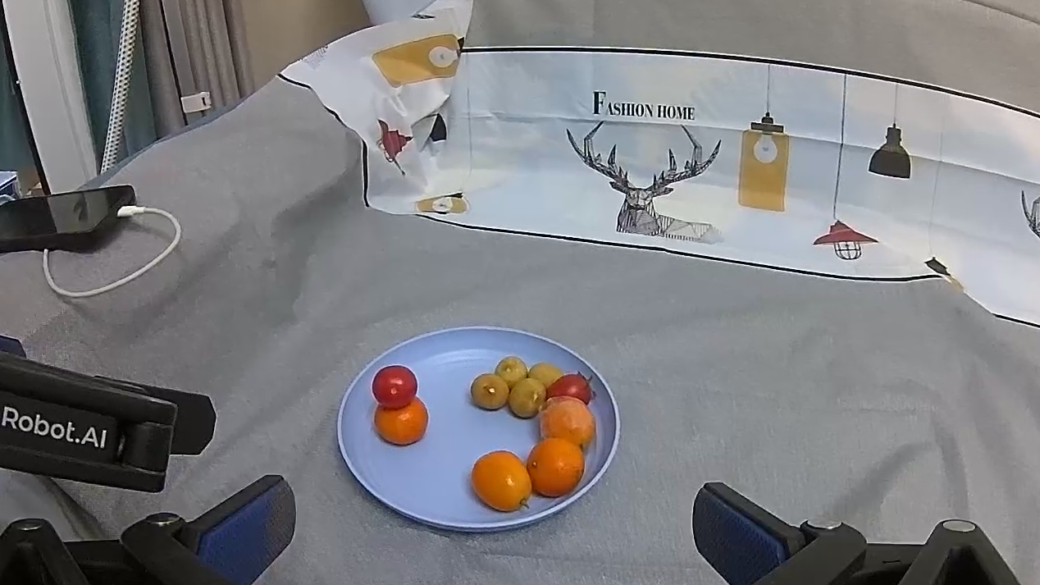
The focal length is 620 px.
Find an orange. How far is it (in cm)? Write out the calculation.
Location: (557, 461)
Edge pixels: (546, 438), (566, 492)
Size in the image = sqrt((566 - 546)**2 + (492 - 438)**2) = 58 px
Physical size ~ 3.7 cm
Depth = focal length * physical size / size in the image = 620 * 3.7 / 58 = 39.6 cm
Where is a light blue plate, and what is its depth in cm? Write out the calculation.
Location: (420, 479)
Edge pixels: (337, 429), (618, 429)
Size in the image = 618 - 337 = 281 px
Physical size ~ 19.4 cm
Depth = focal length * physical size / size in the image = 620 * 19.4 / 281 = 42.8 cm
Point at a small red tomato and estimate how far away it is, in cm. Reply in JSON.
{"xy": [393, 383], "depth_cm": 40.2}
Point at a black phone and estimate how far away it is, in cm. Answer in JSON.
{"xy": [79, 220], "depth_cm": 37.2}
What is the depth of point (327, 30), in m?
0.967
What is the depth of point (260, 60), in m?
1.048
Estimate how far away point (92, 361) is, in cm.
35.1
